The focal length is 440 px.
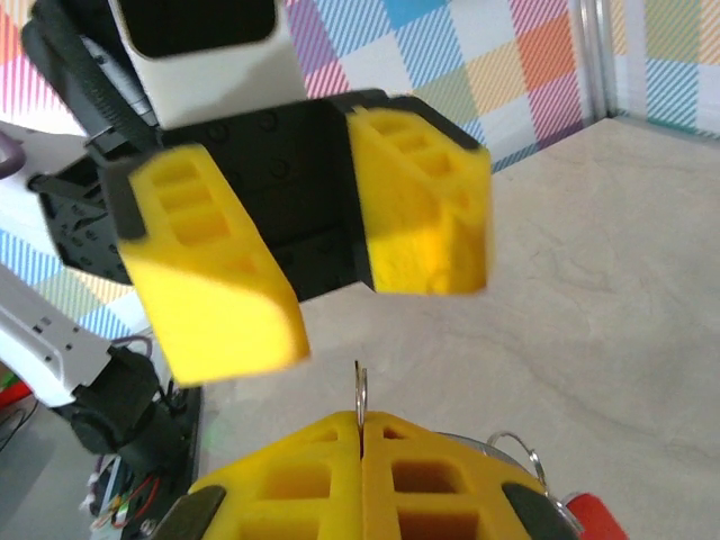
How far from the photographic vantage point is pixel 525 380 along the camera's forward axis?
397 mm

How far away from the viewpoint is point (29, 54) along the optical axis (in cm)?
19.1

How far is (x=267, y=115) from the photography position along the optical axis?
137 mm

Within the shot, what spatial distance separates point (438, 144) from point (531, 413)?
32.2 cm

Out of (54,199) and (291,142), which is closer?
(291,142)

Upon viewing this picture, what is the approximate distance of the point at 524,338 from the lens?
43.4 cm

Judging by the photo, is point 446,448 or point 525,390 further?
point 525,390

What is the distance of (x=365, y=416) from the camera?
3.44 inches

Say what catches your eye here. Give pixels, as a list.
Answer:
- keyring [360, 392]

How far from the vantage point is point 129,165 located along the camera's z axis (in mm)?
110

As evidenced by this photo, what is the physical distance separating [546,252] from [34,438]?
30.29 inches

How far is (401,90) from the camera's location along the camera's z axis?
2.201 feet

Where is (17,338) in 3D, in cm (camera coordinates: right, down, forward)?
(-28.2, 5.6, 36.6)

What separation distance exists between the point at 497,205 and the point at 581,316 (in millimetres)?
250

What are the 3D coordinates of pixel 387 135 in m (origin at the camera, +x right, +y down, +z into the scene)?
(0.009, -0.038, 0.125)

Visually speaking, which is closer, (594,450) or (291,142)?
(291,142)

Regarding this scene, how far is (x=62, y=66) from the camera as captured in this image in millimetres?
183

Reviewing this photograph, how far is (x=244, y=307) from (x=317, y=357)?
1.555ft
